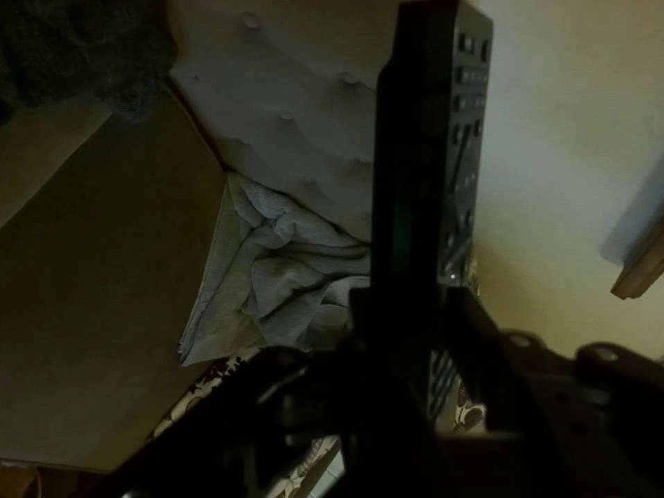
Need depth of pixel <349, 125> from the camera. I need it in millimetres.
697
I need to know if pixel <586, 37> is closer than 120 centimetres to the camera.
yes
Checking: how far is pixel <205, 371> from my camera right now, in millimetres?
1024
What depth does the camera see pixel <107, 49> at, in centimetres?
50
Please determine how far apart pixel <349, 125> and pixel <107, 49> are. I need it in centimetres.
32
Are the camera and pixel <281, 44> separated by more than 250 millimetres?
yes
